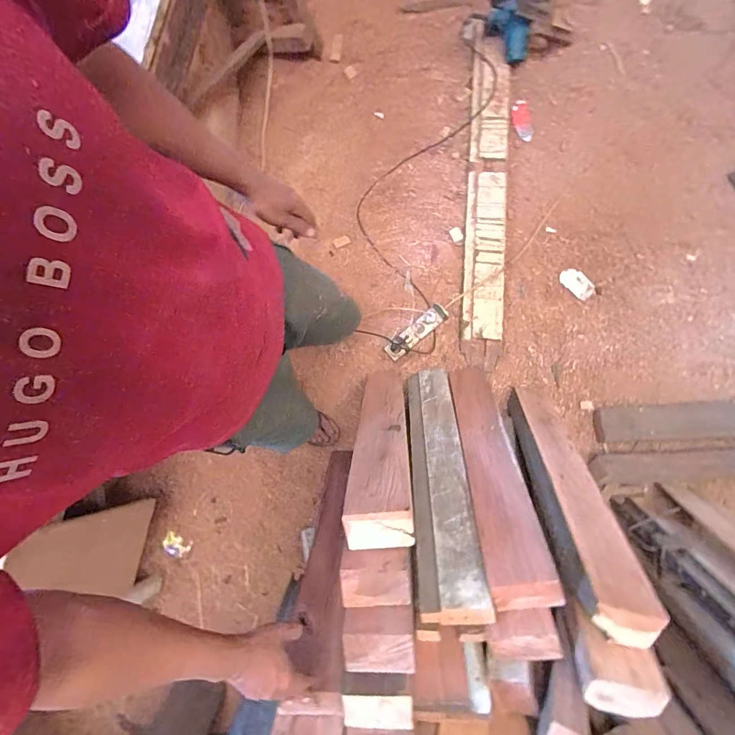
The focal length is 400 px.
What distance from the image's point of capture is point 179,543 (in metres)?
1.383

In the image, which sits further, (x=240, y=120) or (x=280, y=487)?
(x=240, y=120)

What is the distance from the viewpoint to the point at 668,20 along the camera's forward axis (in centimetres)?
184.8

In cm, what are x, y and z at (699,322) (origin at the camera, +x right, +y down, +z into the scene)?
(125.8, -17.2, 152.7)

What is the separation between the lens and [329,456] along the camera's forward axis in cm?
139.8

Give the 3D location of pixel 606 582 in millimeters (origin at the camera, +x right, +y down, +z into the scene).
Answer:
(404, 363, 679)

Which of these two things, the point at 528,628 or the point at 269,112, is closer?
the point at 528,628

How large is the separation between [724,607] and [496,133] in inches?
65.27

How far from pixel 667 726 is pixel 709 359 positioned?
1.191 metres

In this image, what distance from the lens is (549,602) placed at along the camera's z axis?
2.301ft

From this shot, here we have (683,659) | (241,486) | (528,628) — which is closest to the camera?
(528,628)

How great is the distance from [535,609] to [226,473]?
3.536ft

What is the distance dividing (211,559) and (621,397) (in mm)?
1556

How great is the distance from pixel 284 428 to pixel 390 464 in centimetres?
22.6

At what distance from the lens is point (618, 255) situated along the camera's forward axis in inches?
61.76

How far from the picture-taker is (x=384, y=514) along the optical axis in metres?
0.650

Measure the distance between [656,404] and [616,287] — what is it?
45.6cm

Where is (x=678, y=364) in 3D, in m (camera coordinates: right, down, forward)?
(1.145, -0.009, 1.483)

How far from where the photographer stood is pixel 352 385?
57.01 inches

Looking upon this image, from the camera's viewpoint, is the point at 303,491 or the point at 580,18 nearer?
the point at 303,491

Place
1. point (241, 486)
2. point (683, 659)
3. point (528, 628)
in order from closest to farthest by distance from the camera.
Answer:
point (528, 628), point (683, 659), point (241, 486)

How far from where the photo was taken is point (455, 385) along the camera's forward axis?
4.268 ft

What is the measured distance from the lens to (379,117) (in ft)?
5.717
